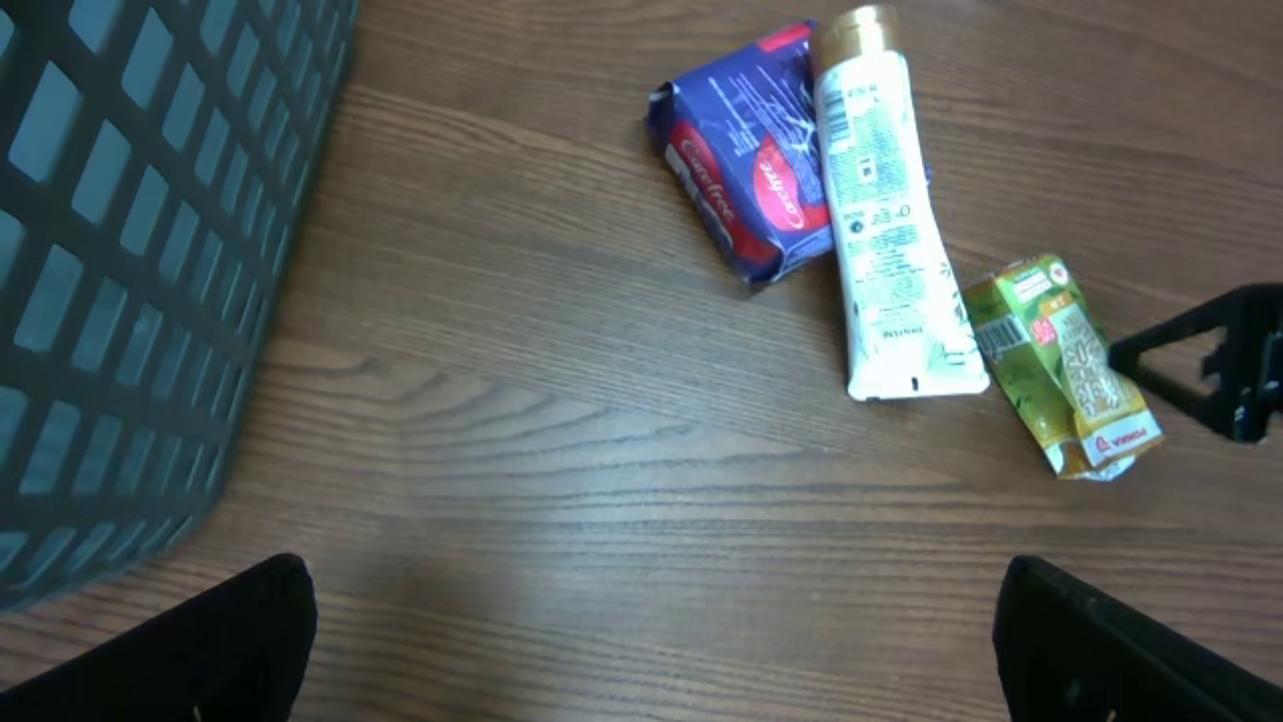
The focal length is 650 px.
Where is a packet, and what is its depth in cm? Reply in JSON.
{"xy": [1089, 420], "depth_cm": 36.5}
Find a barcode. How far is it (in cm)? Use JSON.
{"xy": [999, 333], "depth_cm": 38.9}
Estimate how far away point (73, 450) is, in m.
0.19
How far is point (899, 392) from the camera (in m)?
0.37
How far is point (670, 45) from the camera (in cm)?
43.4
